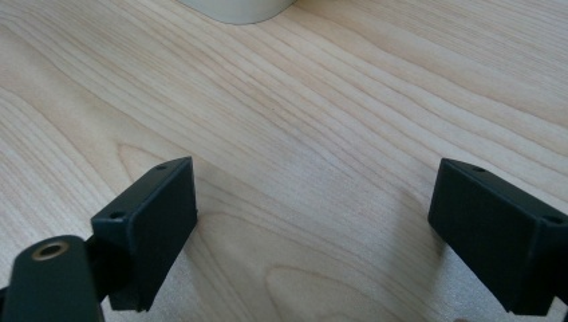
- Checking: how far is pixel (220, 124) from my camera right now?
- approx. 4.7 in
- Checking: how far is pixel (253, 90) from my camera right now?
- approx. 5.0 in
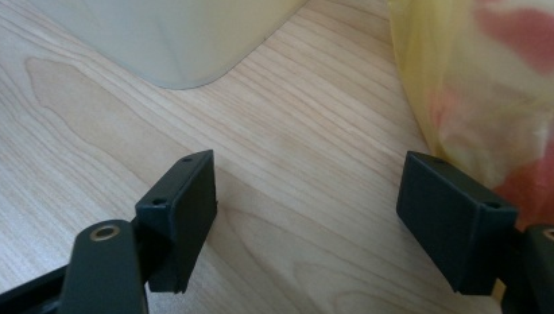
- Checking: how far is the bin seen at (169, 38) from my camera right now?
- approx. 4.2 in
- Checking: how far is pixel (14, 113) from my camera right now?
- approx. 5.0 in
